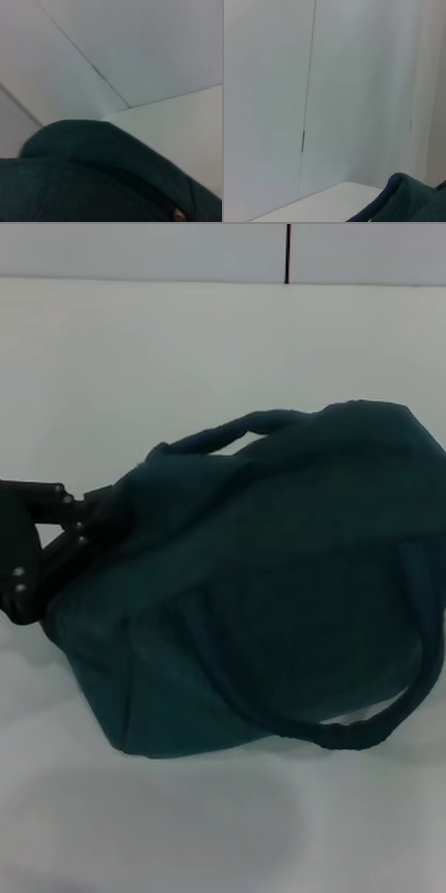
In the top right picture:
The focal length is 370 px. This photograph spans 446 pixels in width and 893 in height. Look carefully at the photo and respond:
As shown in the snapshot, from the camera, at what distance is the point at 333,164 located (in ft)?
2.722

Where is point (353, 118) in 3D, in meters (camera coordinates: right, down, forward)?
(0.045, 0.018, 0.893)

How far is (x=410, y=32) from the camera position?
1170 mm

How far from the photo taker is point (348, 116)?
0.864m

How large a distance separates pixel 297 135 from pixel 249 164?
0.436 feet

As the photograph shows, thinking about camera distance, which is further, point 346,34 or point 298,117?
point 346,34

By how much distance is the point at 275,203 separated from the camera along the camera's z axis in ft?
2.154

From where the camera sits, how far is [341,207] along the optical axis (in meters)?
0.732

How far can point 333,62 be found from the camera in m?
0.770

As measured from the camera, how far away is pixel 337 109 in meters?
0.811

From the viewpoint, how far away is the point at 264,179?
2.023ft

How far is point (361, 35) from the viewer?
867 millimetres

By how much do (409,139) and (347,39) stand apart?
60.7 centimetres

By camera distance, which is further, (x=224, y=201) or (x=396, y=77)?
(x=396, y=77)

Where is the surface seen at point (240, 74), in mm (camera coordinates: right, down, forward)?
(-137, -53, 534)

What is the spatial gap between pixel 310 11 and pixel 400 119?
0.620 metres

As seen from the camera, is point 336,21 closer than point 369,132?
Yes

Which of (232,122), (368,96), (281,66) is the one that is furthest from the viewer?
(368,96)

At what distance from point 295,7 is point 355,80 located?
28.7 centimetres

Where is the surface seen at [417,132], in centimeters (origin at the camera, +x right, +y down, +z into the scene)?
(30.1, 8.1, 138.3)

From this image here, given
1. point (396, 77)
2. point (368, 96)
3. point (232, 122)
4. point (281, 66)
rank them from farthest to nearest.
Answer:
point (396, 77), point (368, 96), point (281, 66), point (232, 122)

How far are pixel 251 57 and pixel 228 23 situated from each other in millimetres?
65

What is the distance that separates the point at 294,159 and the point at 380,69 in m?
0.414
